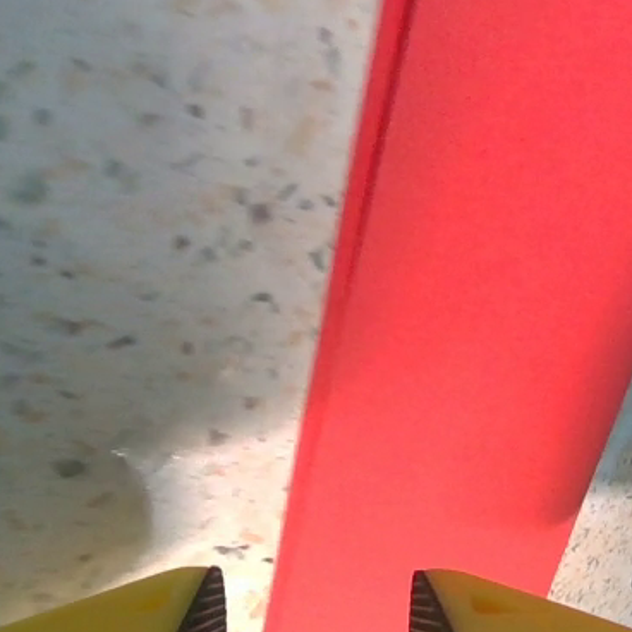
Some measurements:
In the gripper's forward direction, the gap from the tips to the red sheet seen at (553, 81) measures 2.1 inches.
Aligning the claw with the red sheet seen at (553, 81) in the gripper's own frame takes 1.6 inches to the right and 2.5 inches up.
